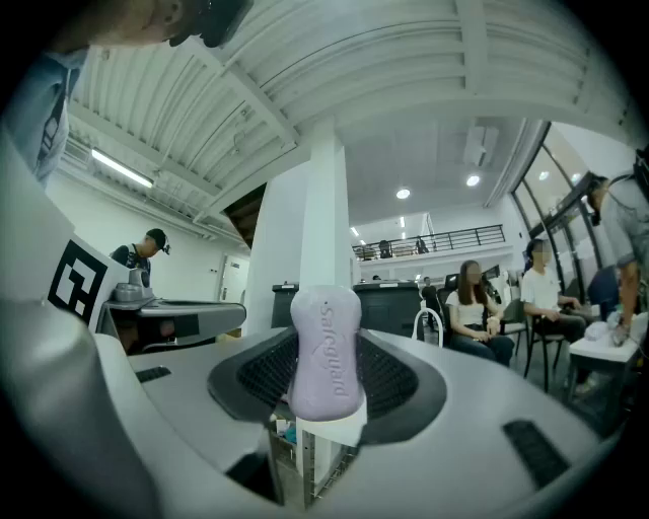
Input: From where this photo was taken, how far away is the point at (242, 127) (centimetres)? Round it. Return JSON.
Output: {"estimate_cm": 119}
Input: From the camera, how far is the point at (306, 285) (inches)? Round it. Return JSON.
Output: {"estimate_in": 29}
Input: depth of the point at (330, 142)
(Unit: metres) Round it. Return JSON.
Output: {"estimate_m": 1.00}
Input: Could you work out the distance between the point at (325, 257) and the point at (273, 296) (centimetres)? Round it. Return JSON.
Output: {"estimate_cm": 83}
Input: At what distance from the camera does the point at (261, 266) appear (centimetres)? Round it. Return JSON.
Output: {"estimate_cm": 136}
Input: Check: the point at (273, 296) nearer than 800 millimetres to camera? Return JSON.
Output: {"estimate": false}
